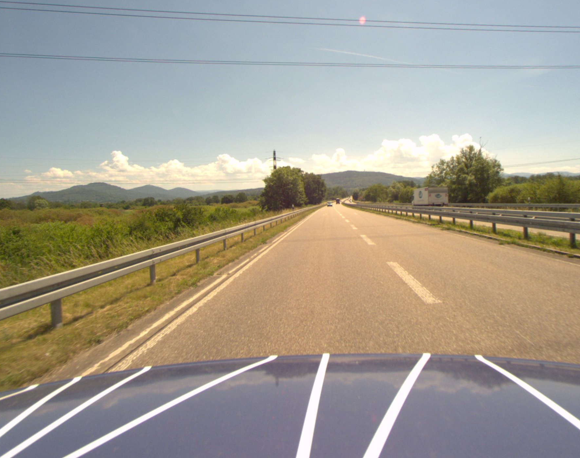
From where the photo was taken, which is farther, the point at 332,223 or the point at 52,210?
the point at 52,210

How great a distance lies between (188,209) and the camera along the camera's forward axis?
2981 cm

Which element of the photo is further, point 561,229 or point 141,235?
point 141,235

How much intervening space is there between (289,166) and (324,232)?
47315 millimetres

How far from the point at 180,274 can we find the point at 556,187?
47.5 meters

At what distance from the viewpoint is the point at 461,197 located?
55688 millimetres

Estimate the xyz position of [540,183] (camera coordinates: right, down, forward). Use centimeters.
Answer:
(3504, -621, 3724)

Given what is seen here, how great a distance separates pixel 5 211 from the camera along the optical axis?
230ft

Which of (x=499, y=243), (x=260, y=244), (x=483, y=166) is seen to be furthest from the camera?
(x=483, y=166)

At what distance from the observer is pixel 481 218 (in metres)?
11.8

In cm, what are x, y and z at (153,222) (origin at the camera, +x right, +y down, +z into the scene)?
(-1125, -60, 2663)

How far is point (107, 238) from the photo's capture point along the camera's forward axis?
59.2 ft

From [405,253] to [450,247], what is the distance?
1912 mm

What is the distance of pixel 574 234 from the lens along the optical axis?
705cm

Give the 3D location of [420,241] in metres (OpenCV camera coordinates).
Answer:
(5.16, 0.48, 11.16)

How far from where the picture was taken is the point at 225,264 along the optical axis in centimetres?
832

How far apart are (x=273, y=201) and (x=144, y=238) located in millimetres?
37314

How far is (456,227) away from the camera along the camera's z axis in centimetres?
1420

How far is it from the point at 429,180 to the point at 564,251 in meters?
69.3

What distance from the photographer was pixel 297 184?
57.6 meters

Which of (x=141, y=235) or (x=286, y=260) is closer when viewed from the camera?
(x=286, y=260)

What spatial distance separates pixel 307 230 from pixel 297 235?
7.34ft

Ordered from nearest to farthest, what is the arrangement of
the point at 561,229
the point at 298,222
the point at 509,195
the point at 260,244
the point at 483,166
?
the point at 561,229
the point at 260,244
the point at 298,222
the point at 509,195
the point at 483,166
